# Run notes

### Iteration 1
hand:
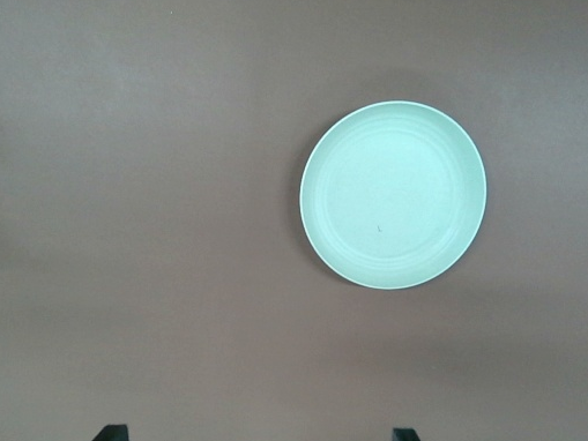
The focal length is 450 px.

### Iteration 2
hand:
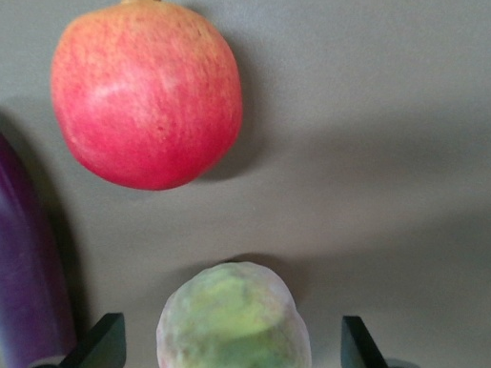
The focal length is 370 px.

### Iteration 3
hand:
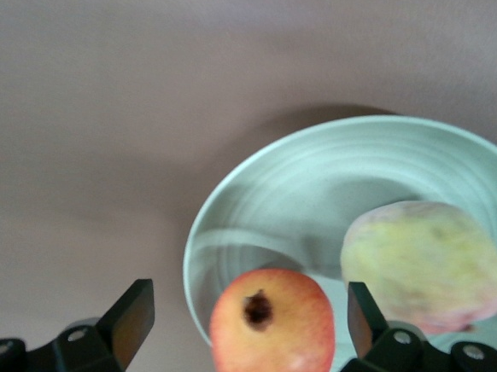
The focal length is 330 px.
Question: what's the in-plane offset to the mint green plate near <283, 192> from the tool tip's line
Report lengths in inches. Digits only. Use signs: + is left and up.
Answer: -0.6, +1.6

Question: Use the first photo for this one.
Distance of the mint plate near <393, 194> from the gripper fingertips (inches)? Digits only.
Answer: 17.5

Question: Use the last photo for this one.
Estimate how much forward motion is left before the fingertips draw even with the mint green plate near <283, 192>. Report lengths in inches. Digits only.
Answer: 1.6

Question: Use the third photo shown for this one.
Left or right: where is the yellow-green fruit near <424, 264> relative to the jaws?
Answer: right

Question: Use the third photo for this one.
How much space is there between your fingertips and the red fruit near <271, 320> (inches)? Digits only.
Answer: 0.7

